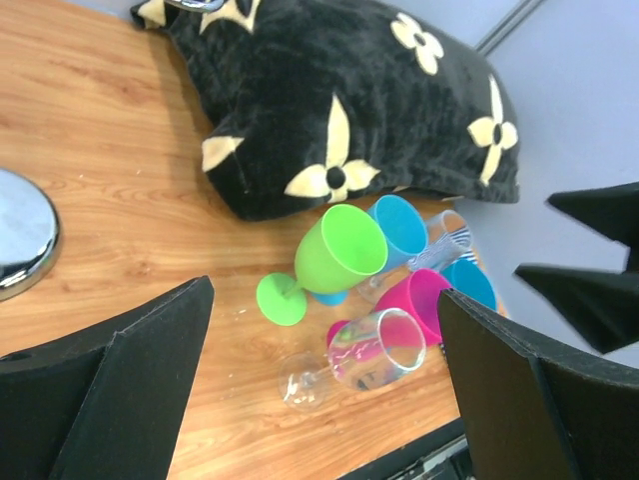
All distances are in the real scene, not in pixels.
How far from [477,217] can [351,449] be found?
65.5 cm

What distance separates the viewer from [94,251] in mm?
416

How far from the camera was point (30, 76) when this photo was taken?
47.1 centimetres

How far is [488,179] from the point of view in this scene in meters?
0.72

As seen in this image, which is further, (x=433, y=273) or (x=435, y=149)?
(x=435, y=149)

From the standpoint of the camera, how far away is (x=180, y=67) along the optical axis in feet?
2.05

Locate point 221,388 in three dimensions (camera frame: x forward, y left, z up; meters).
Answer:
(0.421, 0.113, -0.157)

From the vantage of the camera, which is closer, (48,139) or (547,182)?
(48,139)

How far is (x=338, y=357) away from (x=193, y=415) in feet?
0.53

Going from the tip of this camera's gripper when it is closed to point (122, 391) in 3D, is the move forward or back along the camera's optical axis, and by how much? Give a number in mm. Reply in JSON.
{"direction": "back", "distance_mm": 63}

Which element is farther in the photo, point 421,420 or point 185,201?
point 421,420

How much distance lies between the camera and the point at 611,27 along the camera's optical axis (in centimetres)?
72.8

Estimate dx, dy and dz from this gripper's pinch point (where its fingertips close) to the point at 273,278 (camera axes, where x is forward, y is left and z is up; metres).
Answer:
(0.378, 0.070, -0.029)

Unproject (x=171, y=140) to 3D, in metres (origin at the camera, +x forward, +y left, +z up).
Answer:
(0.545, 0.217, 0.144)

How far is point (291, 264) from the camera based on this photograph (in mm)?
558

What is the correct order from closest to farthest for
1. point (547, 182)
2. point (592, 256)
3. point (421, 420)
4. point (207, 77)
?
point (207, 77), point (421, 420), point (592, 256), point (547, 182)

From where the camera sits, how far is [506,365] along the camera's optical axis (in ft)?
0.30

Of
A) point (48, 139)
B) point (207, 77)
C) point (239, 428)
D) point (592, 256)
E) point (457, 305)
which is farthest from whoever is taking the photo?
point (592, 256)

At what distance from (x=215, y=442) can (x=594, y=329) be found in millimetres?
354

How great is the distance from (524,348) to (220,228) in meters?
0.47

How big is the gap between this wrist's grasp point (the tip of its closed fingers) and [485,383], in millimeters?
66

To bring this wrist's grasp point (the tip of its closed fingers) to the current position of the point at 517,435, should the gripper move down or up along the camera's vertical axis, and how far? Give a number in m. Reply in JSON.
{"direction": "down", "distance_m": 0.024}

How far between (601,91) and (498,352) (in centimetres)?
87.1

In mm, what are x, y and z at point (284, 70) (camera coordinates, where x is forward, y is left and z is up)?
(467, 50, 208)

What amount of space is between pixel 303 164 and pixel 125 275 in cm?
23.4

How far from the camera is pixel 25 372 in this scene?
0.06 m

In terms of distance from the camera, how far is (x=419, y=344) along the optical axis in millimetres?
367
